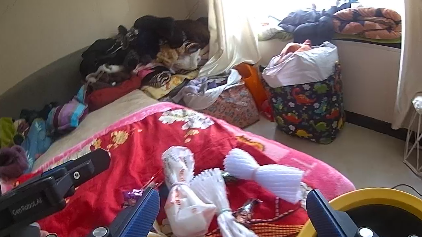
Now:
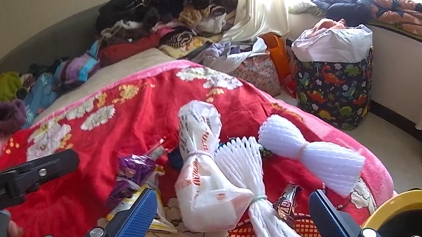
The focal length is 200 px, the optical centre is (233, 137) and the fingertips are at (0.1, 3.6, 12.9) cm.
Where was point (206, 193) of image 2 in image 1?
[184, 209]
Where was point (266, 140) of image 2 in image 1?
[229, 169]
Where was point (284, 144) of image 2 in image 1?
[241, 170]
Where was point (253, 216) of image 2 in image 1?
[220, 223]
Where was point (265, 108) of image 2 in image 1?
[231, 142]
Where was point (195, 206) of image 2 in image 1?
[178, 218]
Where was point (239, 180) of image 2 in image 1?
[208, 199]
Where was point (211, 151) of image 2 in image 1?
[187, 181]
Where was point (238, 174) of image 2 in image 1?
[208, 195]
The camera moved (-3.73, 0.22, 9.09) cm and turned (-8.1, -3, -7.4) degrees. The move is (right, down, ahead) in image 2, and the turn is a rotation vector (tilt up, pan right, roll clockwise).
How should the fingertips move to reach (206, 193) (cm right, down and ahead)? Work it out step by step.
Match in image 1: (184, 209)
Lens distortion: too large to triangulate
Depth by eye ≈ 17.0 cm
Right of the camera = (x − centre x) × depth / focal length = (206 − 233) × 17.0 / 200 = -2.3 cm
Down from the camera = (y − centre y) × depth / focal length = (193 − 137) × 17.0 / 200 = 4.8 cm
From the fingertips = (right, down, depth) − fingertips = (-2.3, 4.8, 17.0) − (0.1, 3.6, 12.9) = (-2.4, 1.2, 4.1) cm
Between the fingers? no
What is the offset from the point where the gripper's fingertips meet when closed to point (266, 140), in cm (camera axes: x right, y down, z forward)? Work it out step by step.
Match in image 1: (229, 169)
Lens distortion: small
Corrected for the turn = (229, 169) rotated by (8.1, 3, 7.4) degrees = (237, 140)
Shift in x = 237 − 266 = -29 px
Pixels from centre = 237 − 233 = 4 px
Depth = (focal length × move right − pixels from centre × move ahead) / shift = (200 × (-3.73) − 4 × 9.09) / (-29) = (-746 − 36.36) / (-29) = -782.36 / (-29) = 27.0 cm
Right of the camera = (x − centre x) × depth / focal length = (266 − 233) × 27.0 / 200 = 4.5 cm
Down from the camera = (y − centre y) × depth / focal length = (140 − 137) × 27.0 / 200 = 0.4 cm
From the fingertips = (right, down, depth) − fingertips = (4.5, 0.4, 27.0) − (0.1, 3.6, 12.9) = (4.4, -3.2, 14.1) cm
Between the fingers? no
